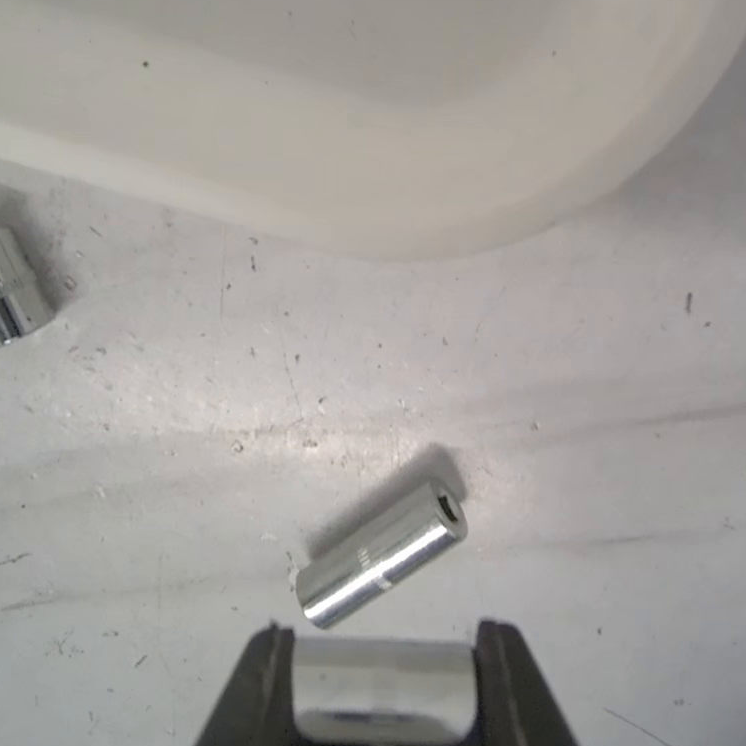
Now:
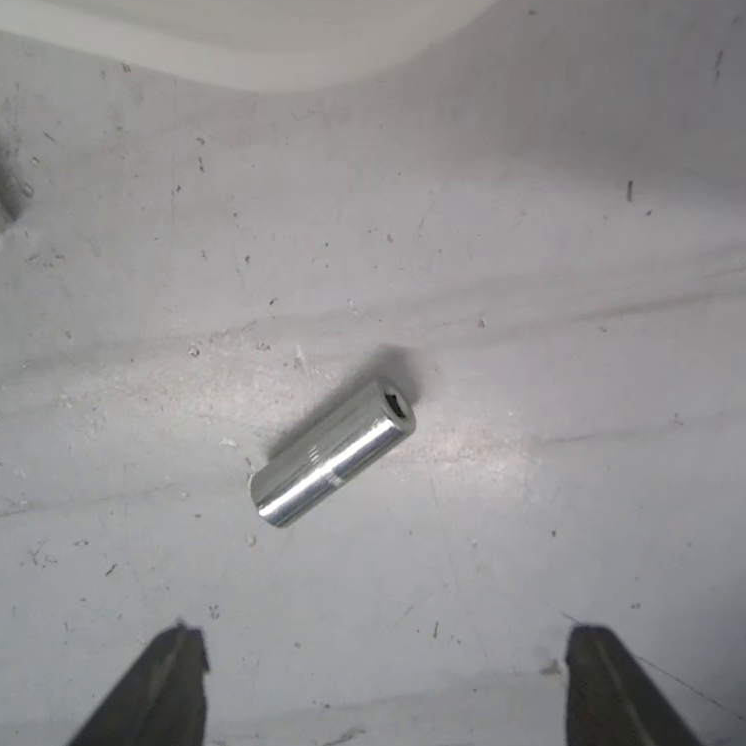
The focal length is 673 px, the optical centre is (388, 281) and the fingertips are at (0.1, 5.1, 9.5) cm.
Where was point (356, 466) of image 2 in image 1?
[406, 570]
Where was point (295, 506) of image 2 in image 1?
[342, 608]
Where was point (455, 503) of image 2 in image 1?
[501, 601]
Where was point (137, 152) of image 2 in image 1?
[187, 249]
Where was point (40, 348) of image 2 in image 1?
[76, 440]
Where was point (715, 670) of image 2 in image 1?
out of view
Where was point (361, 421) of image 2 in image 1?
[413, 525]
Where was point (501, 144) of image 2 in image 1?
[561, 254]
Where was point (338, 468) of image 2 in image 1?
[388, 572]
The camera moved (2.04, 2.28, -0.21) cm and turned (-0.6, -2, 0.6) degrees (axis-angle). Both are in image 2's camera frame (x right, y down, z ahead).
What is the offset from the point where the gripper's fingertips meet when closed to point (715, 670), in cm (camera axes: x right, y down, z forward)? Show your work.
In image 1: out of view, so can't triangulate
Estimated depth ~ 19.4 cm
Right of the camera ~ 9.5 cm
Down from the camera ~ 10.5 cm
Offset = (right, down, depth) - fingertips = (9.5, 10.5, 19.4) - (0.1, 5.1, 9.5) = (9.4, 5.4, 9.9) cm
Between the fingers? no
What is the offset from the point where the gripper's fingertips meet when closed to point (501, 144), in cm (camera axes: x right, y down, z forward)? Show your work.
In image 1: (561, 254)
Lens distortion: small, but non-square pixels can throw off triangulation
Estimated depth ~ 16.3 cm
Right of the camera ~ 2.7 cm
Down from the camera ~ -3.1 cm
Offset = (right, down, depth) - fingertips = (2.7, -3.1, 16.3) - (0.1, 5.1, 9.5) = (2.6, -8.2, 6.8) cm
Between the fingers? no
